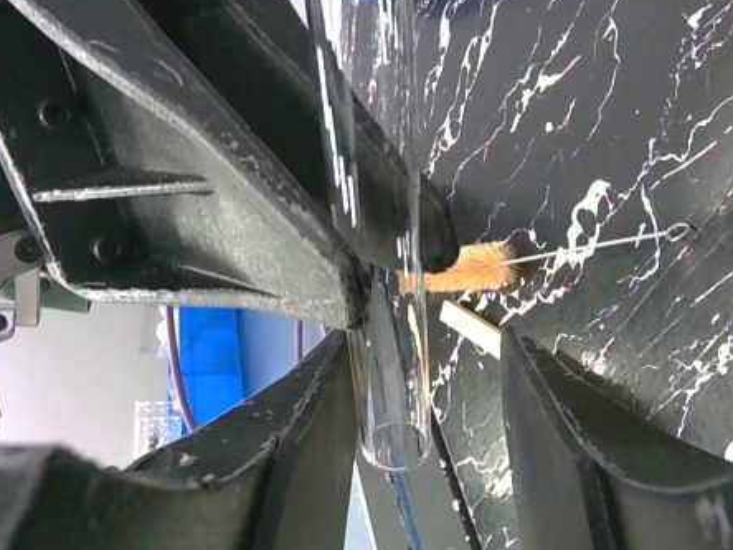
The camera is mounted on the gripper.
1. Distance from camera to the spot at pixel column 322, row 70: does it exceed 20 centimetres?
no
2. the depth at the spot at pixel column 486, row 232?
I'd estimate 38.0 centimetres.
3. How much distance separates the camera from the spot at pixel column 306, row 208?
10.5 centimetres, roughly.
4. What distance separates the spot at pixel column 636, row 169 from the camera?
About 26.9 centimetres.
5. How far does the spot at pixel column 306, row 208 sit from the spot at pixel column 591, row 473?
approx 6.1 centimetres
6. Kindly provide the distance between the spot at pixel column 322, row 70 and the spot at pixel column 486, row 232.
About 29.3 centimetres, straight-line.
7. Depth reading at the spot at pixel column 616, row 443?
I'd say 7.5 centimetres.
